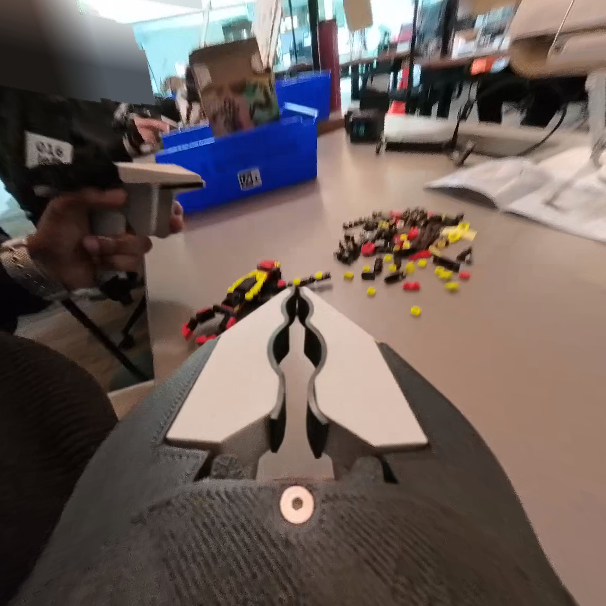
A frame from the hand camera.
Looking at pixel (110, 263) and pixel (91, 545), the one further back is pixel (110, 263).
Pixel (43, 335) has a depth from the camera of one hundred fifty centimetres.
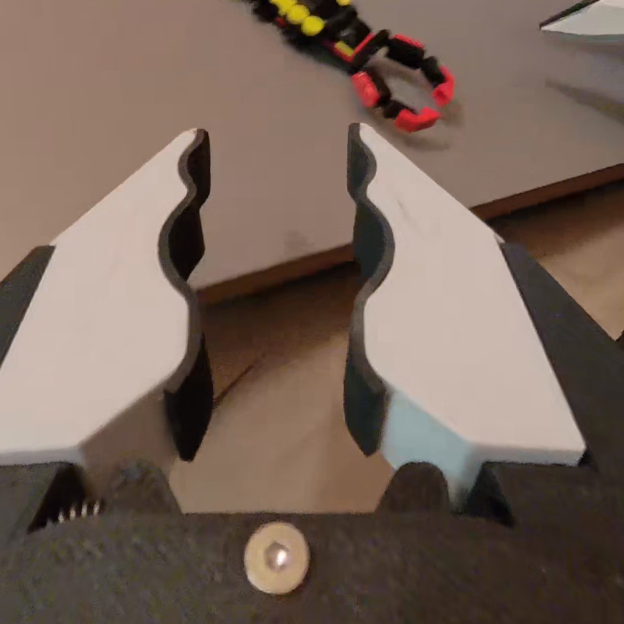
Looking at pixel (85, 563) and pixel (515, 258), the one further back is pixel (515, 258).
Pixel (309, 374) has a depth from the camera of twenty-four centimetres.
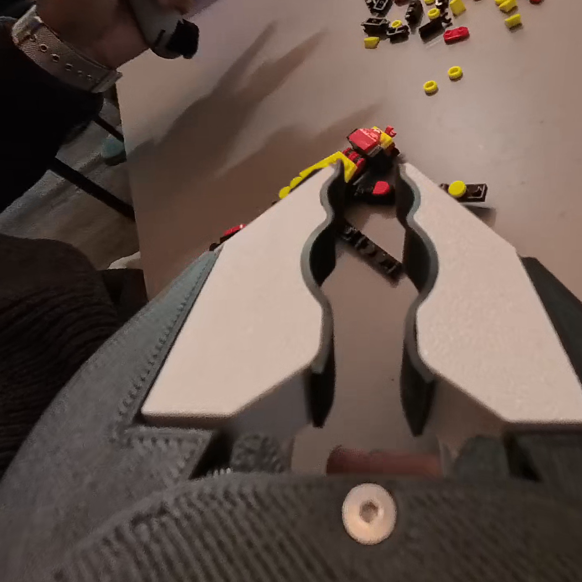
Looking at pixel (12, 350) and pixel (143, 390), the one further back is pixel (12, 350).
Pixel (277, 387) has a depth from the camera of seven centimetres.
